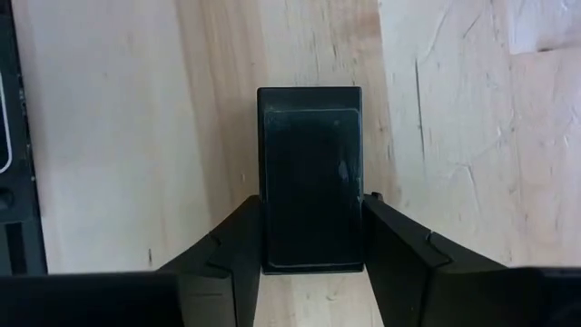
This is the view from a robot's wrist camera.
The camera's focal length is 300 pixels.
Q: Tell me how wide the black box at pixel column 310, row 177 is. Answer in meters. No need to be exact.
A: roughly 0.03 meters
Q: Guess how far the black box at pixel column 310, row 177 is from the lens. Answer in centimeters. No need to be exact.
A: roughly 9 centimeters
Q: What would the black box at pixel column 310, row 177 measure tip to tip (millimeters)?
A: roughly 59 millimeters
